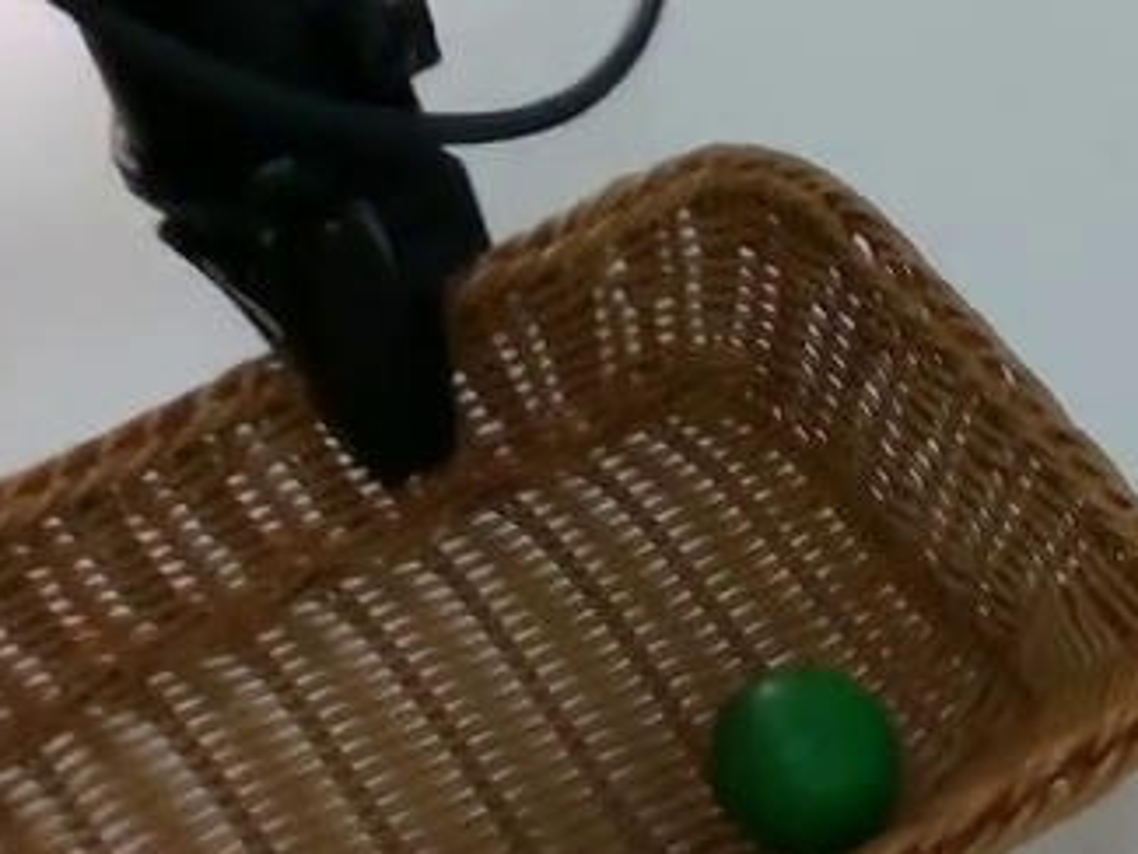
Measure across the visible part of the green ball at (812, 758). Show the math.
True size ≈ 4.8 cm
Edge pixels: (742, 829), (873, 698)
Size in the image = sqrt((873 - 742)^2 + (829 - 698)^2) = 185 px
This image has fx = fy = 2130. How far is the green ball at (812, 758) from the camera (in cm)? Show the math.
Depth = focal length * true size / size in the image = 2130 * 4.8 / 185 = 55.3 cm
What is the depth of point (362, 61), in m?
0.469
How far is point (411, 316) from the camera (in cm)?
49.8
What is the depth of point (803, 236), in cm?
59.8
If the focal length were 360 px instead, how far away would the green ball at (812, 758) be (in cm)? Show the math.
Depth = focal length * true size / size in the image = 360 * 4.8 / 185 = 9.3 cm
